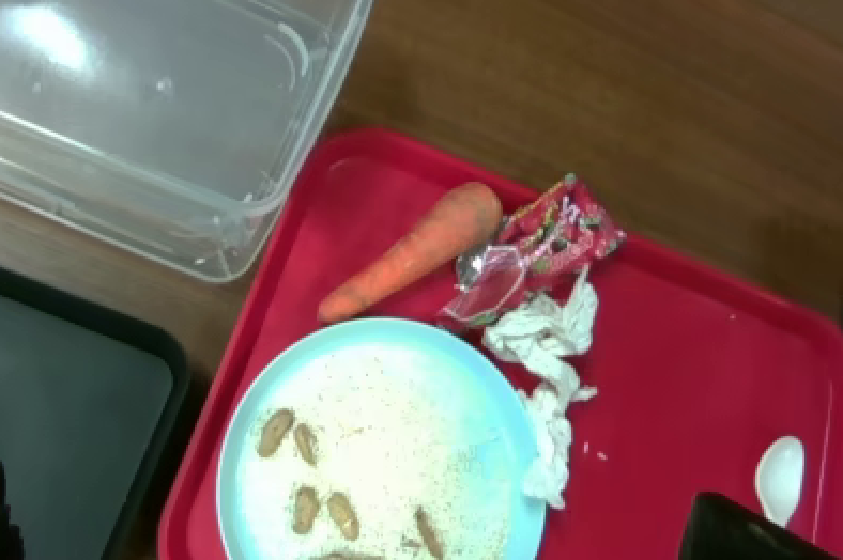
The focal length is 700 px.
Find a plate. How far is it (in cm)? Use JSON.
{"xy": [456, 379], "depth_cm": 40.7}
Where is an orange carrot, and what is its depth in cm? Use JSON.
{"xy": [461, 221], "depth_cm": 41.2}
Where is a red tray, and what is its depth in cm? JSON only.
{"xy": [722, 368], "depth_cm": 46.1}
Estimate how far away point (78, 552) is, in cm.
35.5
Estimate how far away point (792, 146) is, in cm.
52.6
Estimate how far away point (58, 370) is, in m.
0.375
